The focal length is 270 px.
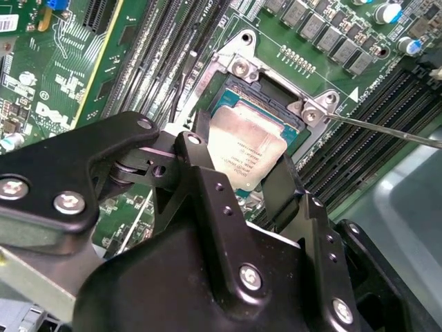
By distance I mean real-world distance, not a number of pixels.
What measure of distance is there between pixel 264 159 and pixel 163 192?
6.4 centimetres

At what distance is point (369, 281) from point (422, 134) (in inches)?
4.13

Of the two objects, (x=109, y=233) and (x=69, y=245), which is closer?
(x=69, y=245)

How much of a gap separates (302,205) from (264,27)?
8.8 centimetres

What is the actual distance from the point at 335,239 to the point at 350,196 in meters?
0.094

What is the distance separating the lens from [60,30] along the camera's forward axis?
141 mm

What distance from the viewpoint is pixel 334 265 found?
8.5 cm

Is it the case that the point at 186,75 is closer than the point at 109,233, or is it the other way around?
the point at 186,75

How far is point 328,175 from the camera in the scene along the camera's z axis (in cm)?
17.3

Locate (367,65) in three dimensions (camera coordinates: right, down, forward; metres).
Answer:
(0.077, -0.051, 0.142)

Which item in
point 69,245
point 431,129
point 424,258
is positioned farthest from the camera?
point 431,129

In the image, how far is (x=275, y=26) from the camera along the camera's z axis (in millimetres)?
134

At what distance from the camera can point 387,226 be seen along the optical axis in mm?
157

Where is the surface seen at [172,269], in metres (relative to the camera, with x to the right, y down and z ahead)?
(-0.011, 0.025, 0.063)

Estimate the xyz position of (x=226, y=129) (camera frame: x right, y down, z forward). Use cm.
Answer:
(0.4, -1.8, 14.6)

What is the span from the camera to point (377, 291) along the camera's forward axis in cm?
9.5

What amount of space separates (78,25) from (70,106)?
4.6 cm

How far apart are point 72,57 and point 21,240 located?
12.2cm

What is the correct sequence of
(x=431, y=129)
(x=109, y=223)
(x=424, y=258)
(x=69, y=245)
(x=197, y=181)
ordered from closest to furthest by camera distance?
1. (x=69, y=245)
2. (x=197, y=181)
3. (x=424, y=258)
4. (x=431, y=129)
5. (x=109, y=223)

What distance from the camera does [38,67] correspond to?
0.151 m

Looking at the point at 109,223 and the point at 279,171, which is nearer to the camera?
the point at 279,171

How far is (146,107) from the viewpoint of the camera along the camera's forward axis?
15.6 centimetres

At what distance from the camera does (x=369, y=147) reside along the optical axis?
0.161 metres
